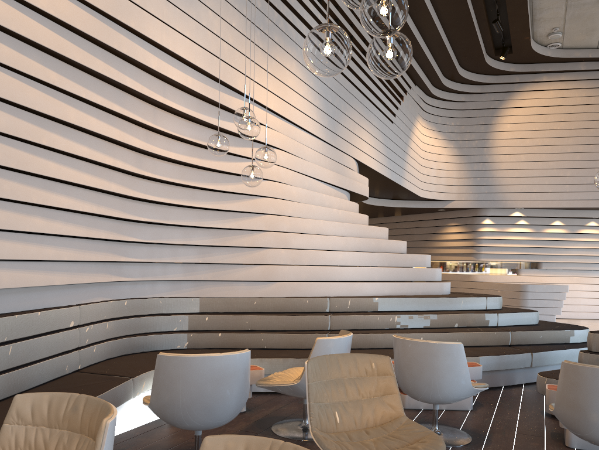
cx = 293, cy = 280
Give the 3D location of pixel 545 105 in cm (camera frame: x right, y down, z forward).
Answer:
(584, -405, 1195)

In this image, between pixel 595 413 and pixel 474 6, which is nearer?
pixel 595 413

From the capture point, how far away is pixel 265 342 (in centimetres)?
538

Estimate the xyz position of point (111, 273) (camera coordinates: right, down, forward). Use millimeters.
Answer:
(-1603, -66, 4541)

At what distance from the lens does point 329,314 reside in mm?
5634

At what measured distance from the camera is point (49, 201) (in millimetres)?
3413

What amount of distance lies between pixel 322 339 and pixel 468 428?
1.48 meters

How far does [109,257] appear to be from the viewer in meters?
4.36

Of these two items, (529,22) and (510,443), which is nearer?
(510,443)

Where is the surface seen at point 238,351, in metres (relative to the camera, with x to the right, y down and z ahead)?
(-0.32, 0.41, 3.01)

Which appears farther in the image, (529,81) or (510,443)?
(529,81)

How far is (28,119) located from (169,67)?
51.3 inches

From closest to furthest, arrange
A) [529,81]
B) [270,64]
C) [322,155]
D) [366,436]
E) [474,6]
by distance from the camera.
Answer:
1. [366,436]
2. [270,64]
3. [322,155]
4. [474,6]
5. [529,81]

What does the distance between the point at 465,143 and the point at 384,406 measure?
10.9m

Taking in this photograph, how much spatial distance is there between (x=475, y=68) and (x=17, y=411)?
12196mm

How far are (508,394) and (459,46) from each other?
26.3 ft

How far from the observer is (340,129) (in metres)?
7.20

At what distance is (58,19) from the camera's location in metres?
3.10

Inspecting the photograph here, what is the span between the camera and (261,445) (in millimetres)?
1517

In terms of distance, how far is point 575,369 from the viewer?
2878mm

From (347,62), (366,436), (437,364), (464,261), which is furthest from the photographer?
(464,261)

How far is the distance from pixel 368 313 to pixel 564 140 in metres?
8.91

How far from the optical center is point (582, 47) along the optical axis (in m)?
11.3
